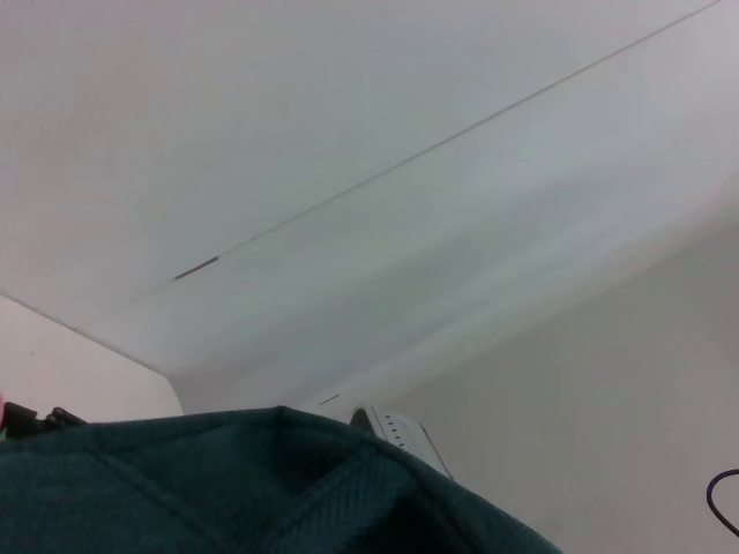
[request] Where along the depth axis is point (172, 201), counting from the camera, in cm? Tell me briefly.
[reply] 52.6 centimeters, roughly.
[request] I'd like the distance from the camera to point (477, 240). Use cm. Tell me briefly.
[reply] The camera is 87.3 centimeters from point (477, 240).
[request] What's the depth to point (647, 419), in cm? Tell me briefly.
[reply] About 139.9 centimeters.
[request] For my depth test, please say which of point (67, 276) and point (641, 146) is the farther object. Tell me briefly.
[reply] The farther one is point (641, 146).
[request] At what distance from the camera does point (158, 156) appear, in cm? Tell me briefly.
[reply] Roughly 47.5 centimeters.
